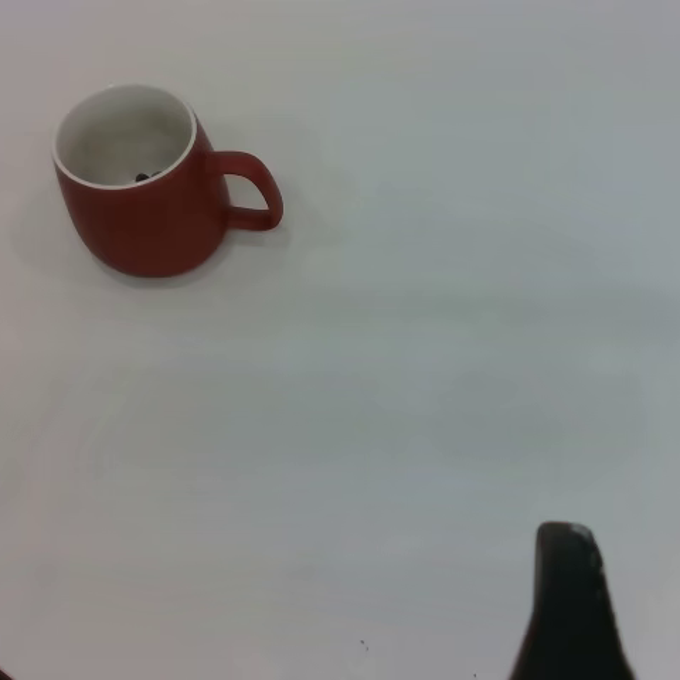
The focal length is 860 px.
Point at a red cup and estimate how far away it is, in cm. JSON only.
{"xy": [169, 177], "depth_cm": 47.9}
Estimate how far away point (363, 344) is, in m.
0.526
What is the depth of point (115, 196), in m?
0.475
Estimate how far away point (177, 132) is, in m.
0.532
